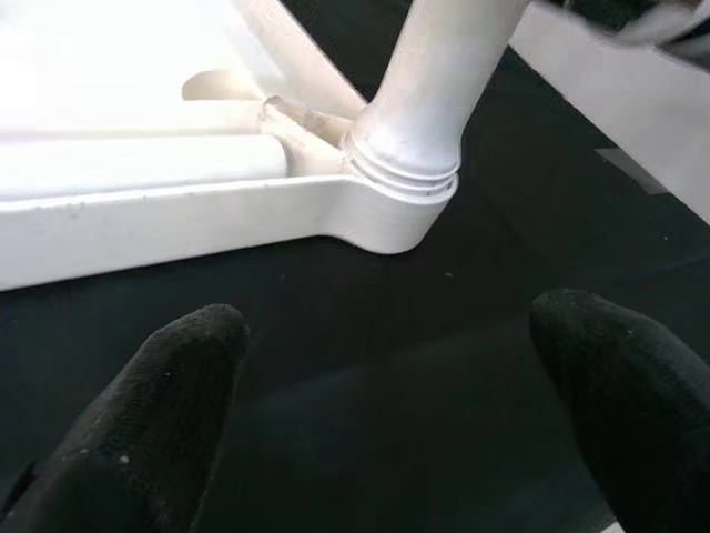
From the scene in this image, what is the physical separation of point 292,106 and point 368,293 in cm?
8.8

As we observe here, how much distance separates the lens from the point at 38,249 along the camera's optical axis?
0.14 m

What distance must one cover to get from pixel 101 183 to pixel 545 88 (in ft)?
1.36

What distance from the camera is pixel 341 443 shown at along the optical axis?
6.00 inches

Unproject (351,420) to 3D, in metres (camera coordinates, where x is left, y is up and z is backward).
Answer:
(0.002, -0.053, -0.159)

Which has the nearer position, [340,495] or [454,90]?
[340,495]

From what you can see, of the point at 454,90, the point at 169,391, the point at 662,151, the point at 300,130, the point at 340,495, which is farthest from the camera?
the point at 662,151

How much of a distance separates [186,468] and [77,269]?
0.382ft

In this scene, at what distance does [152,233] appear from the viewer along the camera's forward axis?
0.523 ft

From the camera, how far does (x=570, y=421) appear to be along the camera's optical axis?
0.08 meters

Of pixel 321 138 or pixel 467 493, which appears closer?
pixel 467 493

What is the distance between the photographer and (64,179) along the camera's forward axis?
144mm

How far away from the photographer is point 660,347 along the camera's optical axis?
0.228 ft

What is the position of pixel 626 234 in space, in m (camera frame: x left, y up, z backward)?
(-0.181, 0.022, -0.304)

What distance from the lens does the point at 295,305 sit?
0.591 ft

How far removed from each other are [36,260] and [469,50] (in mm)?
158

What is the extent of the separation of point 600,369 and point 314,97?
22.0 centimetres

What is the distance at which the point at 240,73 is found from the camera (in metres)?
0.20

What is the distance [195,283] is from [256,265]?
2.6 cm

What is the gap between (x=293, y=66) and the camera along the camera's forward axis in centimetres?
26.7

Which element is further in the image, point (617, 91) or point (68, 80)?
point (617, 91)

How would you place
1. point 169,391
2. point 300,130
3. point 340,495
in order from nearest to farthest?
point 169,391 < point 340,495 < point 300,130

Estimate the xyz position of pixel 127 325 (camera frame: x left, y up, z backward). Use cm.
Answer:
(7.8, -2.0, -15.3)
